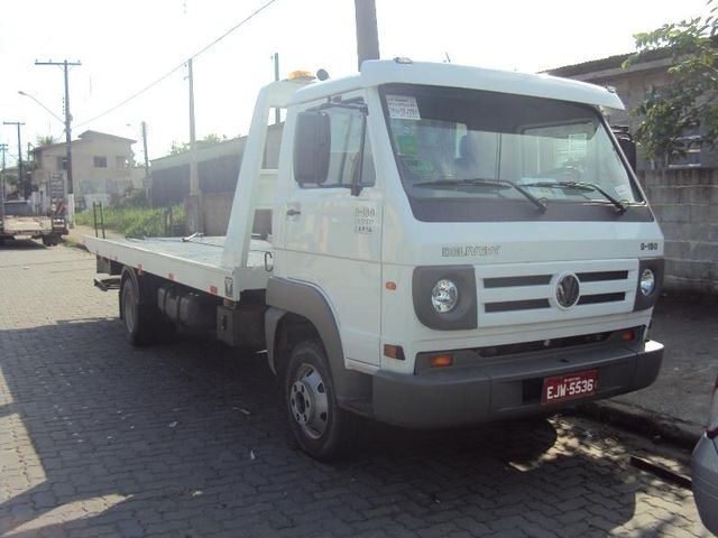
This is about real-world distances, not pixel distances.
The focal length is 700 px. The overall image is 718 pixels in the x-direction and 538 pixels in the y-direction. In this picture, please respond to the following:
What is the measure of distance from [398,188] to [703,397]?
11.0 ft

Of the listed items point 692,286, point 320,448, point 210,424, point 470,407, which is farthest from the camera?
point 692,286

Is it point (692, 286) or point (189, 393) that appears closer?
point (189, 393)

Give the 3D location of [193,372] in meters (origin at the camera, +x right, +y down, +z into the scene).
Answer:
(-1.69, 1.06, 7.12)

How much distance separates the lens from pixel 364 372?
405 cm

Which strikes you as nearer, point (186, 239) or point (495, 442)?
point (495, 442)

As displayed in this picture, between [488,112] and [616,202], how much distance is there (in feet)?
3.27

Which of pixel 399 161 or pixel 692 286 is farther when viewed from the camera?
pixel 692 286

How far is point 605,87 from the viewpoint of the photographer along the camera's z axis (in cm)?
498

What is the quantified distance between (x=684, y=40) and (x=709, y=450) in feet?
18.3

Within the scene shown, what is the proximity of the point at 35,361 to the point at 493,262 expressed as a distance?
576cm

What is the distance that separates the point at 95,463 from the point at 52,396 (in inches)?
73.7

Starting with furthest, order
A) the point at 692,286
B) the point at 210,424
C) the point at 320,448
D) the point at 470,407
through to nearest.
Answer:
the point at 692,286
the point at 210,424
the point at 320,448
the point at 470,407

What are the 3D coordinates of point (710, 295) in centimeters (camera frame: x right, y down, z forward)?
(414, 31, 823)

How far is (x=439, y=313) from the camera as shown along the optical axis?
367 centimetres

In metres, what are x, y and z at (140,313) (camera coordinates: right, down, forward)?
(-2.49, 0.51, 7.99)

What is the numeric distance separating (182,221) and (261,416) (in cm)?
2083

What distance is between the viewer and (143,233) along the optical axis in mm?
26344

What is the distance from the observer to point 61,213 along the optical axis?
2741 centimetres

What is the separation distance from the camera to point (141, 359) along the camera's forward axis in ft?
25.3

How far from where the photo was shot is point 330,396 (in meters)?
4.43

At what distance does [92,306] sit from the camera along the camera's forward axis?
11.3 m

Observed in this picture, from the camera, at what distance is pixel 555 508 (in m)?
3.98
